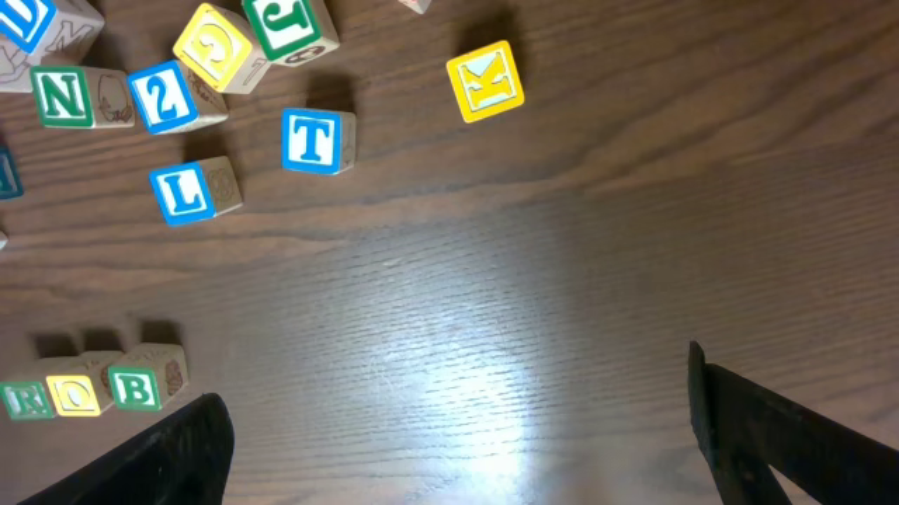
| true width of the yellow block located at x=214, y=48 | 31 millimeters. |
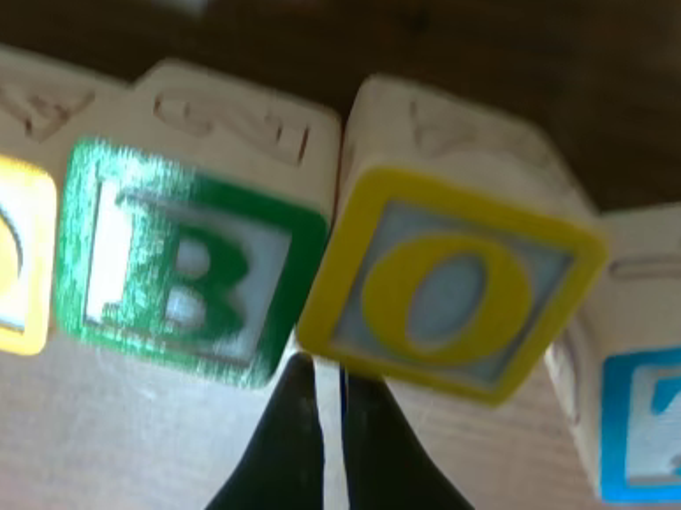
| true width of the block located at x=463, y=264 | 30 millimeters. |
